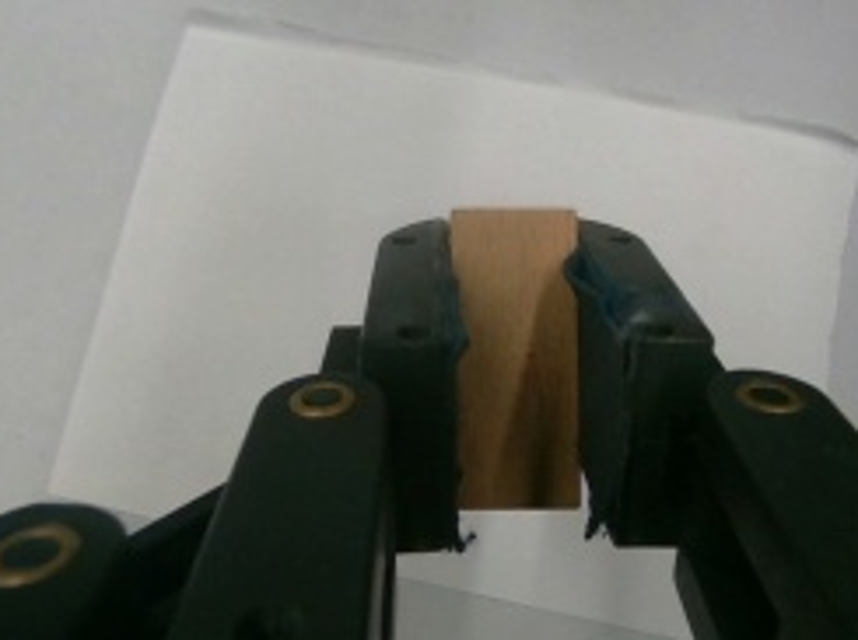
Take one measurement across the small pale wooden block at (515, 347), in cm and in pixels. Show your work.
Real size ≈ 4.0 cm
Endpoints: (514, 210), (518, 504)
Size in the image = √((518 - 514)² + (504 - 210)²) = 294 px
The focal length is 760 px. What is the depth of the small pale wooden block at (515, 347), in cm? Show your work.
Depth = focal length × real size / size in the image = 760 × 4.0 / 294 = 10.3 cm
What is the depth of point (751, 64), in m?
0.16
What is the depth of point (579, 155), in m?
0.16
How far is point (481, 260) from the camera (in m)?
0.10
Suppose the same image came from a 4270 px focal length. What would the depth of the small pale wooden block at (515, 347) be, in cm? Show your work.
Depth = focal length × real size / size in the image = 4270 × 4.0 / 294 = 58.1 cm
